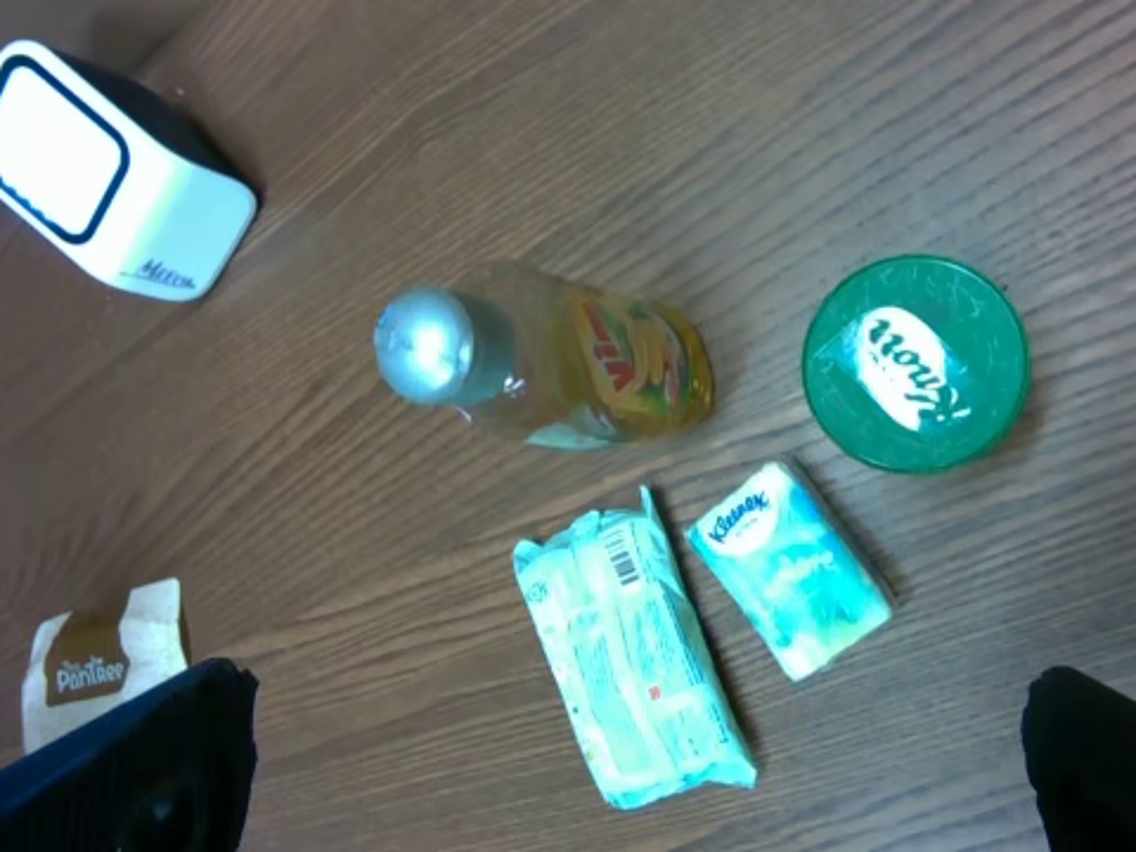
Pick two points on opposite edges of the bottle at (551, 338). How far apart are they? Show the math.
Physical span ≈ 5.0 cm
Edges: (523, 438), (567, 283)
Span in the image = √((567 - 523)² + (438 - 283)²) = 161 px
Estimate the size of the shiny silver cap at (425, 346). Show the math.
Physical span ≈ 3.5 cm
Edges: (375, 346), (510, 346)
Span in the image = 510 - 375 = 135 px
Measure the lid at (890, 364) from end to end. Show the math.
Physical span ≈ 6.3 cm
Edges: (803, 364), (1028, 364)
Span in the image = 1028 - 803 = 225 px
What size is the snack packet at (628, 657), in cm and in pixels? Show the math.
Physical span ≈ 12.3 cm
Edges: (577, 520), (679, 790)
Span in the image = √((679 - 577)² + (790 - 520)²) = 289 px
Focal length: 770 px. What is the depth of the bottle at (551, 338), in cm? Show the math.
Distance = focal length × physical span / span in the image = 770 × 5.0 / 161 = 23.9 cm
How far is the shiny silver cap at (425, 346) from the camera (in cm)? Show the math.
Distance = focal length × physical span / span in the image = 770 × 3.5 / 135 = 20.0 cm
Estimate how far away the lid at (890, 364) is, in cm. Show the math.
Distance = focal length × physical span / span in the image = 770 × 6.3 / 225 = 21.6 cm
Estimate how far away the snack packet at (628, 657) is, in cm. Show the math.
Distance = focal length × physical span / span in the image = 770 × 12.3 / 289 = 32.8 cm
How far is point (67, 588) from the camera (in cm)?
53.4
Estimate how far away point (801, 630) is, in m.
0.30
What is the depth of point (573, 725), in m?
0.37
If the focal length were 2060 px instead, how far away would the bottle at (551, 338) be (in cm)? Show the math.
Distance = focal length × physical span / span in the image = 2060 × 5.0 / 161 = 64.0 cm
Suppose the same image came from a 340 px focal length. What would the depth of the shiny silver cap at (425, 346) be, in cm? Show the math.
Distance = focal length × physical span / span in the image = 340 × 3.5 / 135 = 8.8 cm
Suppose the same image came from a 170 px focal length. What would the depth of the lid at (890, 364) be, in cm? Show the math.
Distance = focal length × physical span / span in the image = 170 × 6.3 / 225 = 4.8 cm
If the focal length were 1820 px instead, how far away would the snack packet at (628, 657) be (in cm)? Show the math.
Distance = focal length × physical span / span in the image = 1820 × 12.3 / 289 = 77.5 cm
